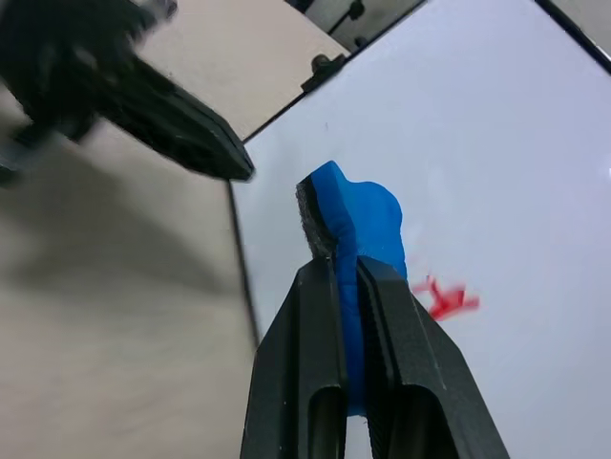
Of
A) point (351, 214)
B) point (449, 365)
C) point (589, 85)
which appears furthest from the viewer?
point (589, 85)

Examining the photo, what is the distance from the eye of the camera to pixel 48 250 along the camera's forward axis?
0.578 ft

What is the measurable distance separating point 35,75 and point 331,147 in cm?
14.8

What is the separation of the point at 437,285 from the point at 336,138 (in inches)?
4.21

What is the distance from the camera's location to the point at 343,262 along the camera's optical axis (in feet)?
0.308

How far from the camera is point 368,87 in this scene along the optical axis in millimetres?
226

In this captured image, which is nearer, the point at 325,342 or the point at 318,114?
the point at 325,342

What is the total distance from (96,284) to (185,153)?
78 mm

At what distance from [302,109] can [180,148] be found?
0.343 ft

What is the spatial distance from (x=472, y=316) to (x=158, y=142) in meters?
0.159

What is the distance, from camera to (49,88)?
14.4 cm

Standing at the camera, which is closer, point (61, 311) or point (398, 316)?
point (398, 316)

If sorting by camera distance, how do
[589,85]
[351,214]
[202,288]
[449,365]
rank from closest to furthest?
1. [449,365]
2. [351,214]
3. [589,85]
4. [202,288]

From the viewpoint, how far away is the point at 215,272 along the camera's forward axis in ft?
0.785

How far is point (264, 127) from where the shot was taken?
26.8 centimetres

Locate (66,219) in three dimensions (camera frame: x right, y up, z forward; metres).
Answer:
(-0.119, 0.005, 0.189)

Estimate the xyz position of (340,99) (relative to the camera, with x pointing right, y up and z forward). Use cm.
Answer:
(2.5, 8.1, 23.5)

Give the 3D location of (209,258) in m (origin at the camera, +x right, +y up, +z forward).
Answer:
(-0.058, -0.019, 0.242)

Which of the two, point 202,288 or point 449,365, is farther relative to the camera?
point 202,288

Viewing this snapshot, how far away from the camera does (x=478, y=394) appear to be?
61 millimetres

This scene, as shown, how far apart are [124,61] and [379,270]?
13.6 cm

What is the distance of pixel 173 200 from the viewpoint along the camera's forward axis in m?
0.247

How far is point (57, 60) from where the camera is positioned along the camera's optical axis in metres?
0.137
